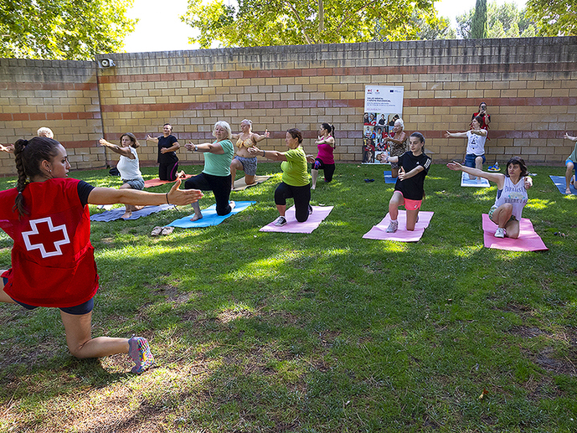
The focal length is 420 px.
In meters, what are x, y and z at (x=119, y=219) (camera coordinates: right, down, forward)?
(-3.04, 0.06, 7.50)

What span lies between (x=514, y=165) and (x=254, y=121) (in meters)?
9.47

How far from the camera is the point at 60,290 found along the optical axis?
270 cm

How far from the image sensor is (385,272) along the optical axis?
4.66m

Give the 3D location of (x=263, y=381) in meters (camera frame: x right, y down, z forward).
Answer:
(-0.17, 1.13, 2.86)

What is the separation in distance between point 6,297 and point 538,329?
4.03 m

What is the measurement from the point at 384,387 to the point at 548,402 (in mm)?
997

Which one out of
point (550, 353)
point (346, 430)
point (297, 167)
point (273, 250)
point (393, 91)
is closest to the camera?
point (346, 430)

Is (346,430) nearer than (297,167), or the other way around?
(346,430)

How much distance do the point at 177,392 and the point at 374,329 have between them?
5.39ft

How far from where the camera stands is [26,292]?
2.69m

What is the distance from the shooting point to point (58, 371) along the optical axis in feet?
9.97

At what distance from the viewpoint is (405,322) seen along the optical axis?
141 inches

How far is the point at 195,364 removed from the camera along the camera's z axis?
3.07 m

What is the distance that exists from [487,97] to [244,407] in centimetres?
1286

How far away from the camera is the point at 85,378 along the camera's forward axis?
9.65 feet

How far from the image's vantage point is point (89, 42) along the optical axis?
20086 mm

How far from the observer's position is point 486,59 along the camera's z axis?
12480mm

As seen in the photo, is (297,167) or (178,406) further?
(297,167)

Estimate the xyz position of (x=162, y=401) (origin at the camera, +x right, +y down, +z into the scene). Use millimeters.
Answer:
(-812, 1198, 2698)

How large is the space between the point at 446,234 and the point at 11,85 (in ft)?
45.7

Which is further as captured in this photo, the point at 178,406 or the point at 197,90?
the point at 197,90

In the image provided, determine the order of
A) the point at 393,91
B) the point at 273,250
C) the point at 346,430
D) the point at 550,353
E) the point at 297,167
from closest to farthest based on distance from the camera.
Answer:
the point at 346,430 → the point at 550,353 → the point at 273,250 → the point at 297,167 → the point at 393,91
